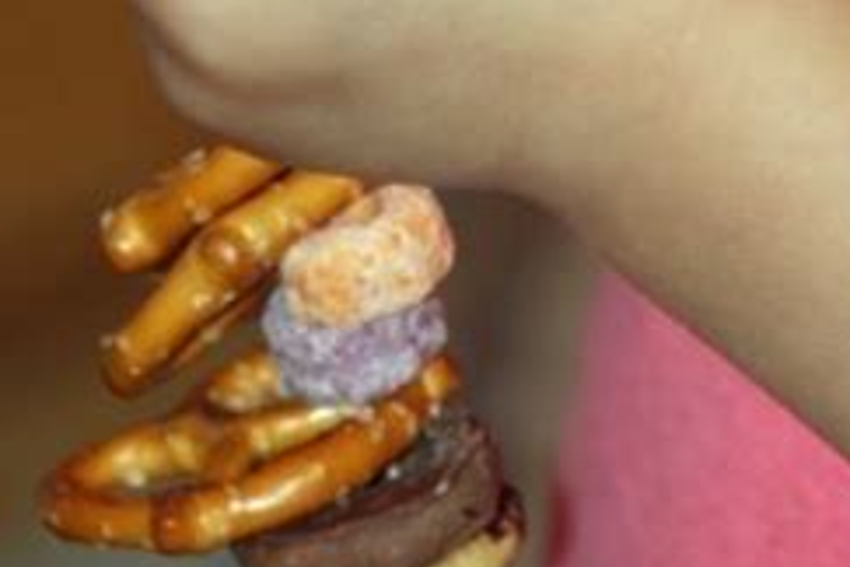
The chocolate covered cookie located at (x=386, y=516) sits thirty-six centimetres from the camera.
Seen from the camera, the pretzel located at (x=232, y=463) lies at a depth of thirty-six centimetres.
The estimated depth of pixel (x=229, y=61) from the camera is thirty-three centimetres.
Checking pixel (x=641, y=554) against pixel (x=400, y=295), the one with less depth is pixel (x=400, y=295).
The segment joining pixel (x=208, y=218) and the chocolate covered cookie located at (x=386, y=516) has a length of three centimetres.
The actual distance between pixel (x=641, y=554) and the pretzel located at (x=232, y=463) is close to eight centimetres.
